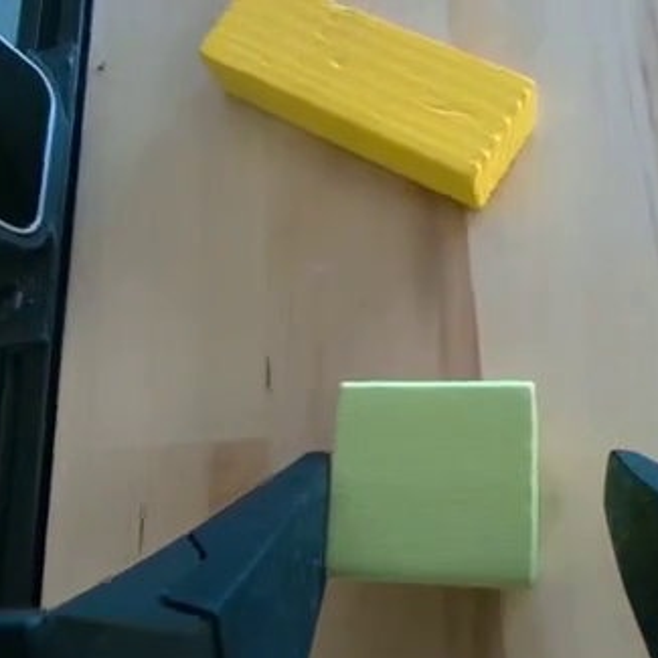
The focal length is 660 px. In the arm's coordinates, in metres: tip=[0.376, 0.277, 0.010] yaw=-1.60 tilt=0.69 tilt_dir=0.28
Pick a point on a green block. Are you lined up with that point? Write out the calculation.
Green block: at (434, 482)
Going straight down, the gripper lands at: (479, 480)
Offset right in the picture ~ -0.004 m
Offset up in the picture ~ -0.002 m
Picture right, in the arm's axes = (cos(yaw), sin(yaw)) = (cos(-1.60), sin(-1.60)) = (-0.029, -1.000)
Picture up, in the arm's axes = (-sin(yaw), cos(yaw)) = (1.000, -0.029)
Move = offset right * picture right + offset up * picture up = -0.004 * (-0.029, -1.000) + (-0.002) * (1.000, -0.029) = (-0.002, 0.004) m
Target = tip + move = (0.376, 0.277) + (-0.002, 0.004) = (0.374, 0.281) m
Length of the move = sqrt((-0.002)**2 + 0.004**2) = 0.004 m
Lined up (within 0.02 m)? 0.004 < 0.02, so yes
